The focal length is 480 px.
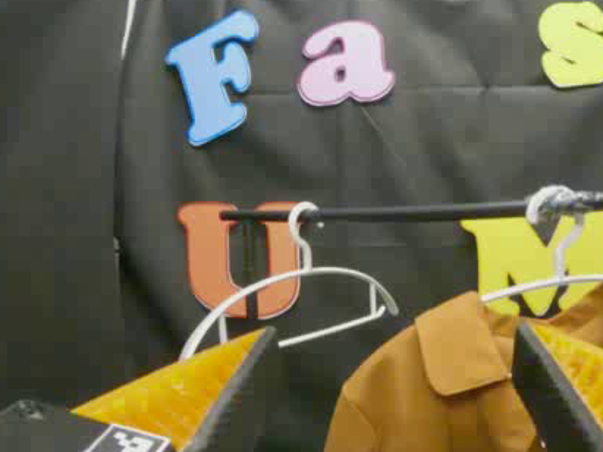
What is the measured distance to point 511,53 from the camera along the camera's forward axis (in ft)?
2.73

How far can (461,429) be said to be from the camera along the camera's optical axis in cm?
32.1

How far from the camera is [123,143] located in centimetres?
106.1

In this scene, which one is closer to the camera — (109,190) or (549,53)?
(549,53)

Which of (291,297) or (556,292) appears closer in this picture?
(556,292)

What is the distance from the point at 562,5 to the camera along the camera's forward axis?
2.577 feet

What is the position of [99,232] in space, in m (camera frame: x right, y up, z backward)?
(-0.456, -0.038, -0.993)

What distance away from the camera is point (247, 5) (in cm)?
102.9

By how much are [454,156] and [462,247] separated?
0.662 ft

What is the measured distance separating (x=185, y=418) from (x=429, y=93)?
0.91 meters

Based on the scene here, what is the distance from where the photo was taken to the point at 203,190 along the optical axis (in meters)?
1.03

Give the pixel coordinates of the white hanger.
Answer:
(561, 278)

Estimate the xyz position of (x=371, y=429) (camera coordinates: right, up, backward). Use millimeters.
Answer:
(43, -180, -329)

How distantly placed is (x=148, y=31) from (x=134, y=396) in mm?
1188

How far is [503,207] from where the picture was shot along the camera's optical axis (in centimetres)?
36.4

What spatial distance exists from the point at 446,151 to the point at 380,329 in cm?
41.5

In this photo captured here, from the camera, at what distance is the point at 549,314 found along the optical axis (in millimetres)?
782

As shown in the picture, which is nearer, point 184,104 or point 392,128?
point 392,128
